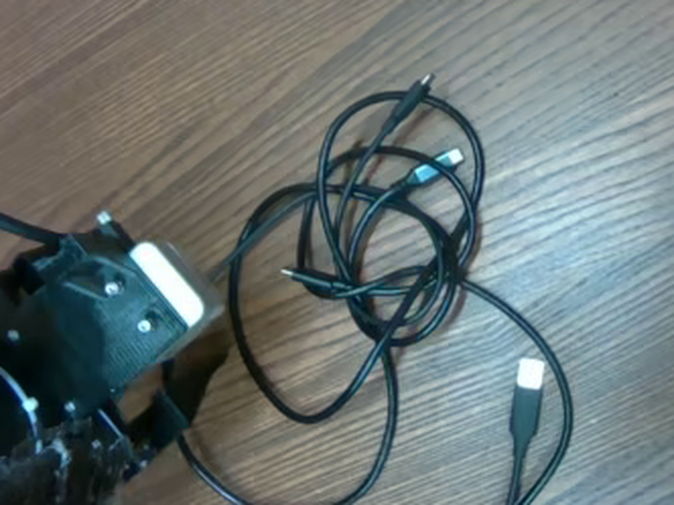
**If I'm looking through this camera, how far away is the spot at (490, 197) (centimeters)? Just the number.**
35.4

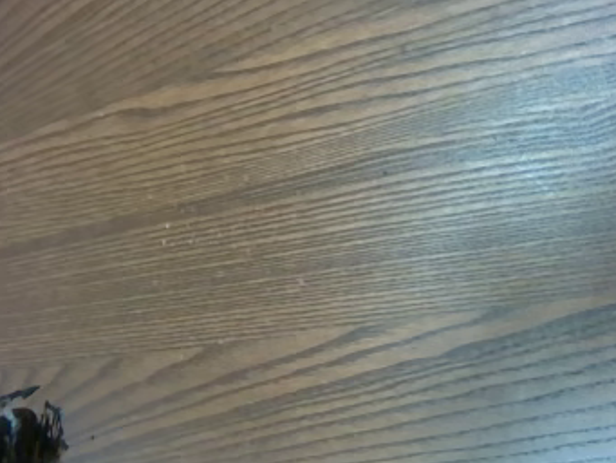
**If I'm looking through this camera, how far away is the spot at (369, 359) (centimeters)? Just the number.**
32.6

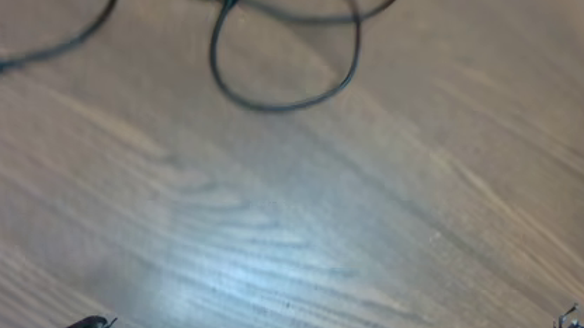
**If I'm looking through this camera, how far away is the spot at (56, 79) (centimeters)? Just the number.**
37.2

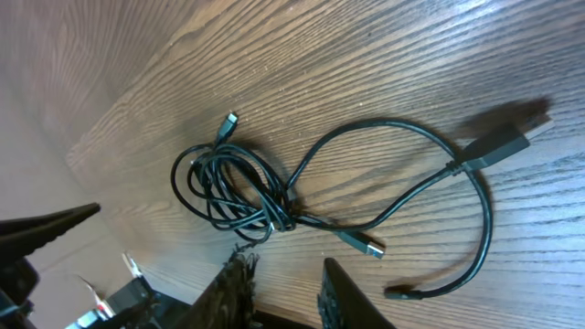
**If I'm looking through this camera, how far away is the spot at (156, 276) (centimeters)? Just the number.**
74.8

